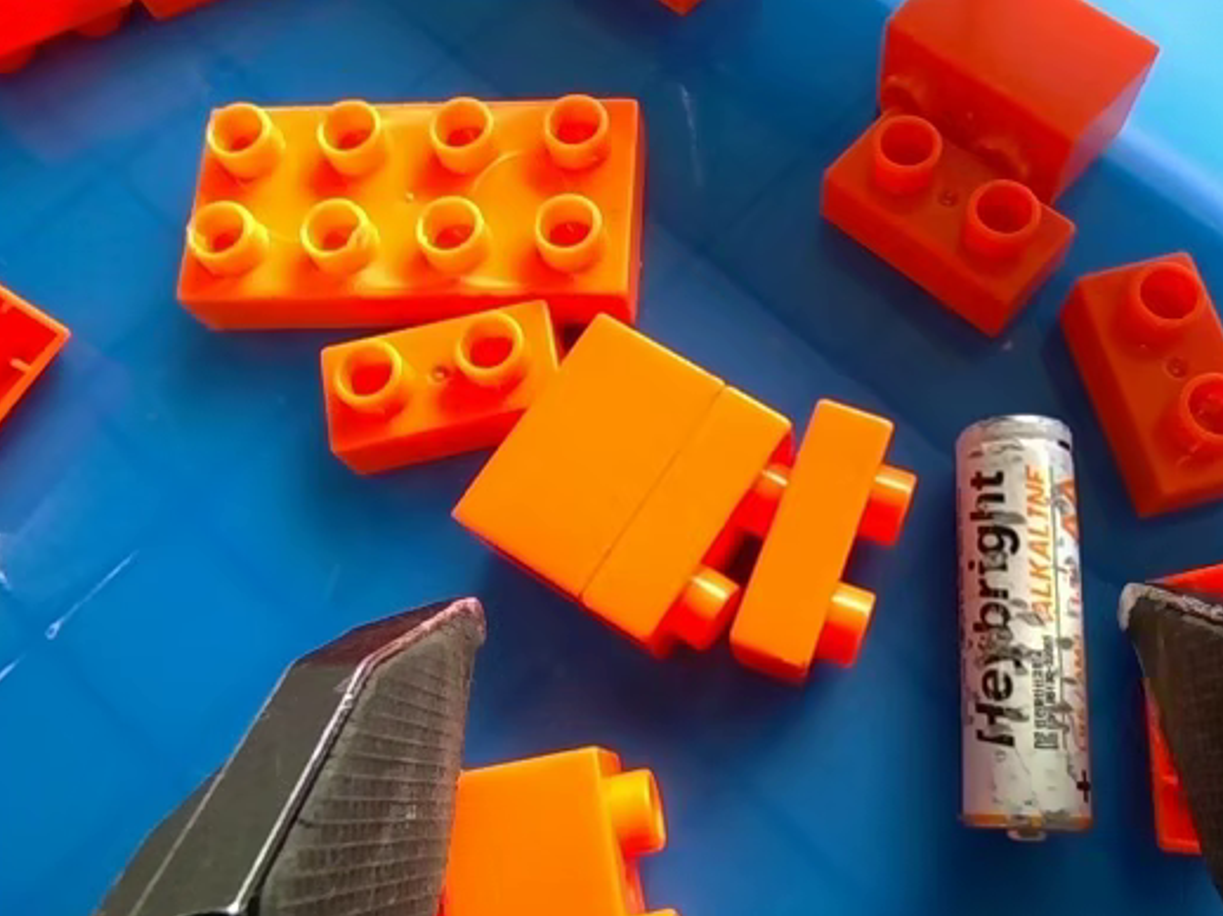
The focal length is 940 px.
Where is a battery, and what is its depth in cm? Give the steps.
Location: (1025, 775)
Endpoints: (1019, 416), (1026, 838)
Apparent span = √((1026 − 1019)² + (838 − 416)²) = 422 px
True span ≈ 4.9 cm
Distance from the camera = focal length × true span / apparent span = 940 × 4.9 / 422 = 10.9 cm
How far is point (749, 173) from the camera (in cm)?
13.8
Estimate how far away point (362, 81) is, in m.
0.146
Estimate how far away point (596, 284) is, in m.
0.122
